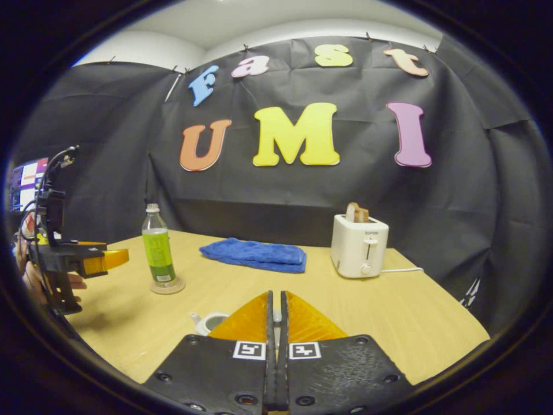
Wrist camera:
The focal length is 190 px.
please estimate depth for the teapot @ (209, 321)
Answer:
0.194 m
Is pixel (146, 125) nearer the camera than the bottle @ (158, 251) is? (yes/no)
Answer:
no
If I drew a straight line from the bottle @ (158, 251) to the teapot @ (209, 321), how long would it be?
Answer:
0.226 m
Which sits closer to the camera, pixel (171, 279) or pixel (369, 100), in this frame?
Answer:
pixel (171, 279)
